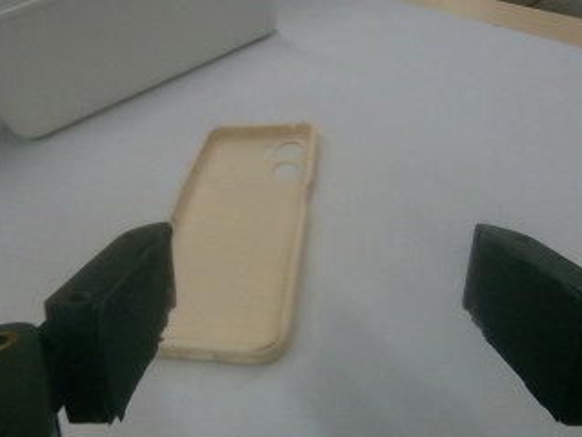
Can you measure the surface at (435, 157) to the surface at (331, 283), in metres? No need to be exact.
0.11 m.
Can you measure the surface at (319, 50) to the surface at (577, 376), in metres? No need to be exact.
0.35 m.
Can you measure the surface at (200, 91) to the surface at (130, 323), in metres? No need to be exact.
0.30 m.
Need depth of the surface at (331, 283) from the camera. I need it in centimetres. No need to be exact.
20 cm.
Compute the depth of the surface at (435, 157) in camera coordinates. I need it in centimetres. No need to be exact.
25 cm.
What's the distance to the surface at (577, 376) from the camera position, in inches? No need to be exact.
3 in.
